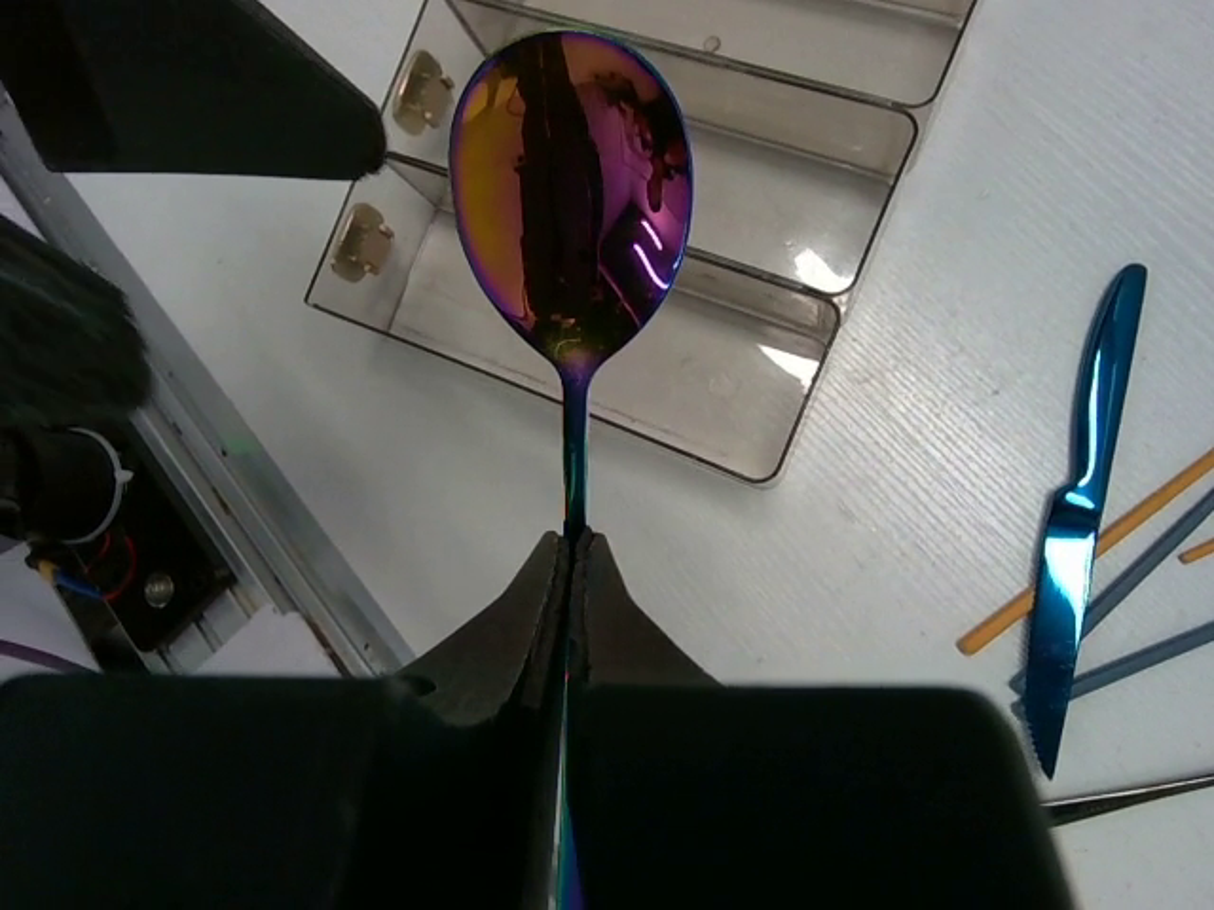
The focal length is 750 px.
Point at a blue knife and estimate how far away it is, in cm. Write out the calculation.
Pixel: (1072, 526)
Edge pixels: (1033, 740), (1119, 272)
Span in pixels = sqrt((1119 - 1033)**2 + (740 - 272)**2) = 476 px
Actual span ~ 20.2 cm
Depth = focal length * actual span / span in pixels = 750 * 20.2 / 476 = 31.8 cm
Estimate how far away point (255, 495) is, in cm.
42.1
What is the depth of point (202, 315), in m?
0.439
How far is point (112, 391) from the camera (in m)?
0.085
